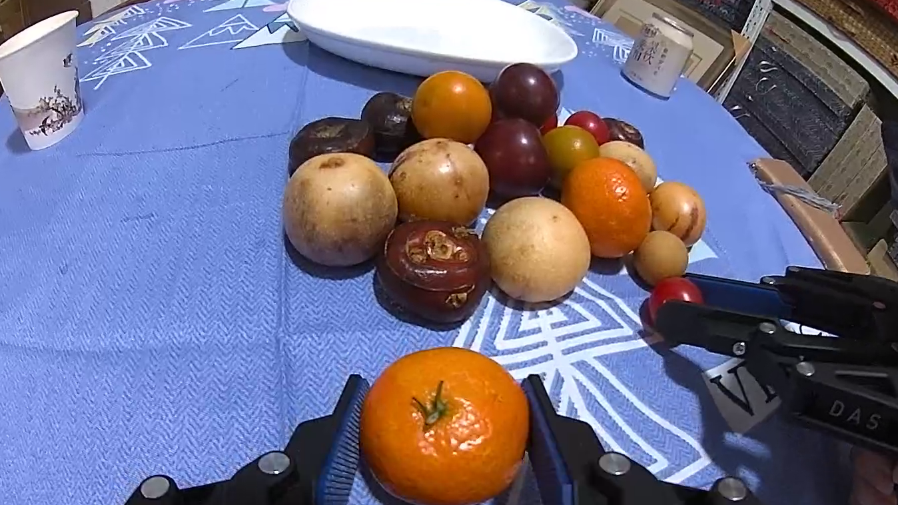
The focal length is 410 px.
Is it false that the small red tomato seen at <676, 286> sits left of the photo's centre?

yes

If the photo were rotated a quarter turn clockwise, would the small red tomato seen at <676, 286> end up nearer the top or bottom?

bottom

